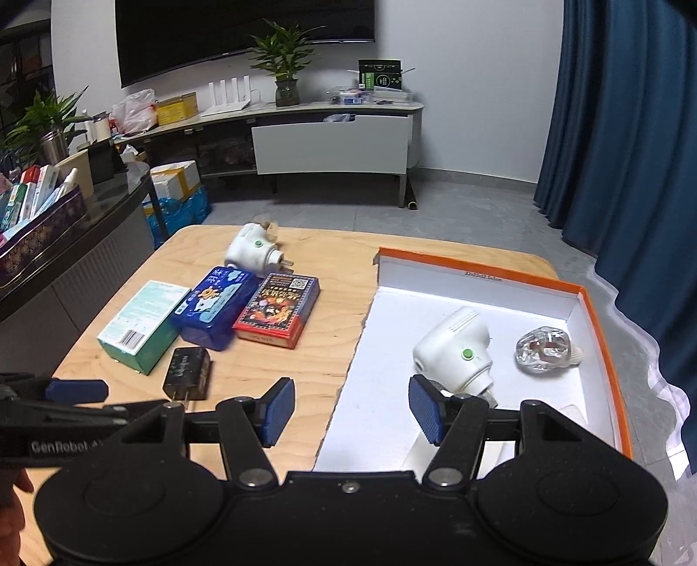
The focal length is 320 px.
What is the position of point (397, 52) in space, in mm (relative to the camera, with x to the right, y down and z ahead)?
(213, -1159, 1132)

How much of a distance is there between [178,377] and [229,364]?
0.165 ft

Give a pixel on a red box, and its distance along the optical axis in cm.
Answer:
[279, 309], 29.3 cm

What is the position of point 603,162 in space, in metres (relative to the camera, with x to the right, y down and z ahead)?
(0.968, -0.554, 0.865)

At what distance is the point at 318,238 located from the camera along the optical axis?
1.396ft

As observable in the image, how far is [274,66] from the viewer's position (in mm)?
1032

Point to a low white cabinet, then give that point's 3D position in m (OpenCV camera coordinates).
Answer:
(330, 144), at (-0.075, -0.599, 1.090)

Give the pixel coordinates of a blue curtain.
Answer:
(631,131)

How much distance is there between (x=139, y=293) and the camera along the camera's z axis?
30.0cm

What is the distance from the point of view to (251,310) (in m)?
0.29

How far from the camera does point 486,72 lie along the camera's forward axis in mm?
1124

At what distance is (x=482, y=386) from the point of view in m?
0.21

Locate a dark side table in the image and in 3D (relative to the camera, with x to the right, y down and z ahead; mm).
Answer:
(109, 209), at (-436, -175, 446)

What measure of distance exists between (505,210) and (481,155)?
33.5cm

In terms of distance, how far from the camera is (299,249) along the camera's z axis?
40.7 centimetres

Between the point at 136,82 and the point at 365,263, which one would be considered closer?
the point at 365,263

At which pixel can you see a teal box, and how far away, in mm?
[143,324], 265 mm

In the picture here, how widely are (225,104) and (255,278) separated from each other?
1.45 m

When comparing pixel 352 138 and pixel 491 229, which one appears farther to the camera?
pixel 491 229

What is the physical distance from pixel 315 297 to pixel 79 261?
46.8 cm

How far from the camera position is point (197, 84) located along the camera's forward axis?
122.3 cm

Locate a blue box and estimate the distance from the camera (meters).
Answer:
(216,309), 0.276 meters

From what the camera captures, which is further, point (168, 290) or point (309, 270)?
point (309, 270)
